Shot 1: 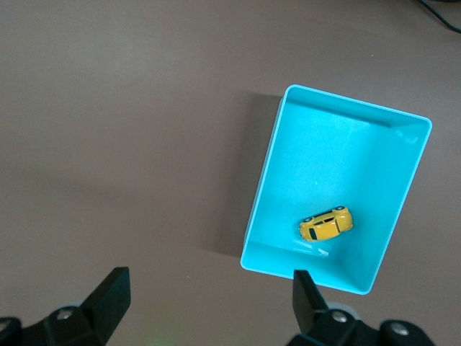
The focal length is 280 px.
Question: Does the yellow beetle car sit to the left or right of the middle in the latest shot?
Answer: right

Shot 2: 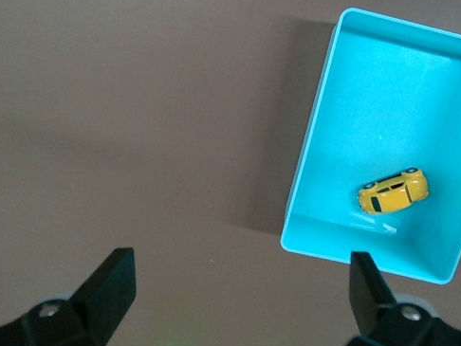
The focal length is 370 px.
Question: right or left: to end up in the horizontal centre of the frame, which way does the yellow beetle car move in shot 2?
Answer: left

